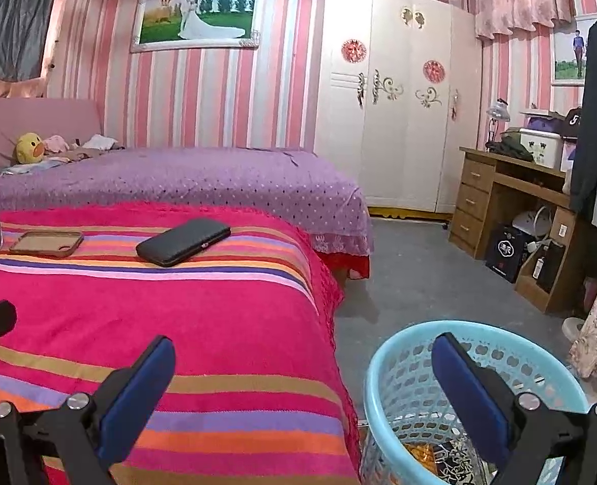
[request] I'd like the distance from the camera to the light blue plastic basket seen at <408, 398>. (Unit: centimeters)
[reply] 34.2
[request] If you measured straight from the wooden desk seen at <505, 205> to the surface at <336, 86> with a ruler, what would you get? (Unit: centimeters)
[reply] 156.6
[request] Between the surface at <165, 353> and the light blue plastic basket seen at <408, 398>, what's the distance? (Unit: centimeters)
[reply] 34.2
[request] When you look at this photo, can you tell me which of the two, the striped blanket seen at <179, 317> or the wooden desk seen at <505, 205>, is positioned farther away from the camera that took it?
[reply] wooden desk
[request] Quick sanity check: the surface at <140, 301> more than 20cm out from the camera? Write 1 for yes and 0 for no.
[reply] 1
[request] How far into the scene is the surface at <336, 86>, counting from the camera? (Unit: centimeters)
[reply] 229.0
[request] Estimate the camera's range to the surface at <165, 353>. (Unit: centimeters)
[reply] 10.2
